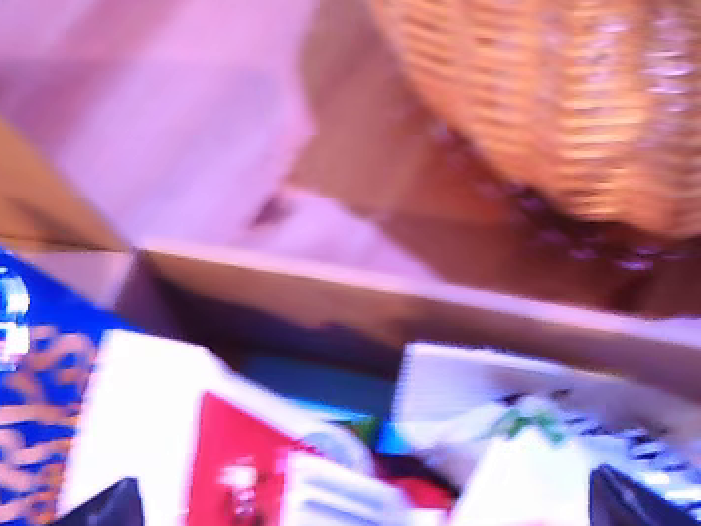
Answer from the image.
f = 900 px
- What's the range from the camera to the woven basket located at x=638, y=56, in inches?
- Roughly 8.8 in.
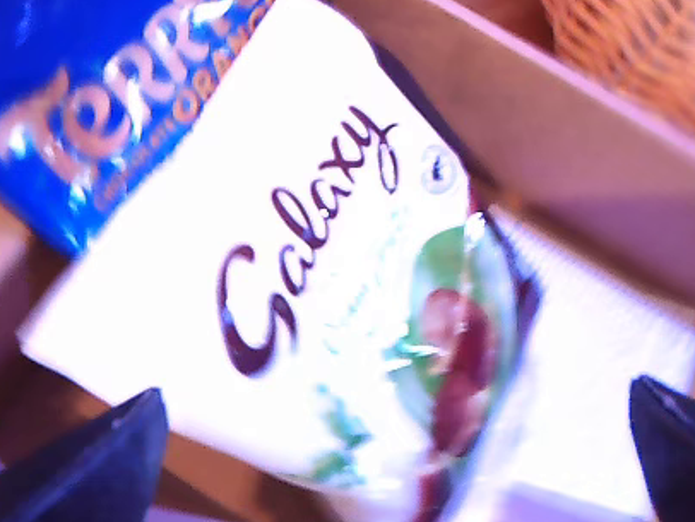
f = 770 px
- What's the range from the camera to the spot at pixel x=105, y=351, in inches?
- Roughly 6.7 in.
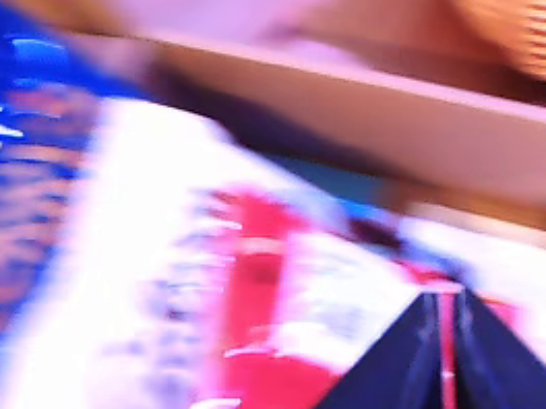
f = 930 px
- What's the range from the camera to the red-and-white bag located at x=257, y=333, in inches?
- Roughly 10.1 in.
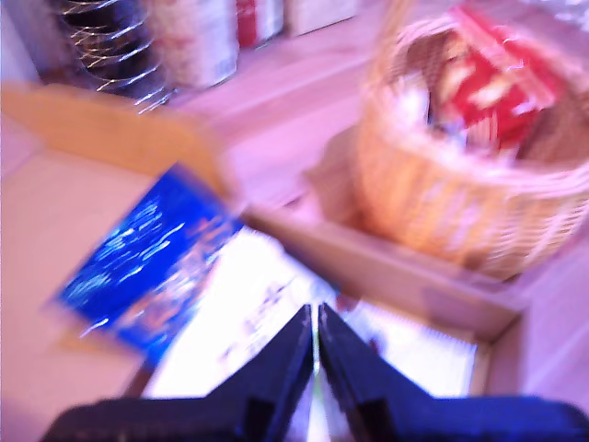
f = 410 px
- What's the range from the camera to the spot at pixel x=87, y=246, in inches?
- Roughly 11.0 in.
